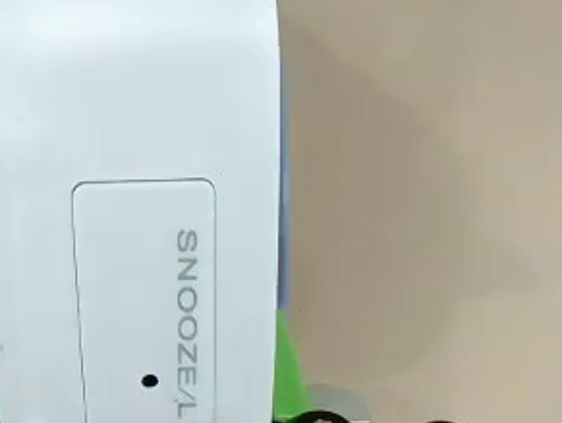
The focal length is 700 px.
Q: Check whether the distance from the camera to the clock at 122,269 exceeds 7 cm.
A: yes
Q: Report the depth value at the point at 101,244. (Unit: centimeters) A rough figure will do.
A: 10
Q: What distance is the point at 242,201 from the camera at? (Unit: centimeters) A rough figure will do.
A: 10
Q: Need the camera-distance difference: the point at 508,53 minus the point at 269,416. (Unit: centimeters) A rough figure will do.
A: 16
Q: How much further from the lens than the point at 87,78 is the point at 533,375? (Unit: centimeters) A rough figure will do.
A: 21
Q: From where this photo was taken, how far away is the point at 466,196? (Unit: centimeters) A rough figure will do.
A: 28
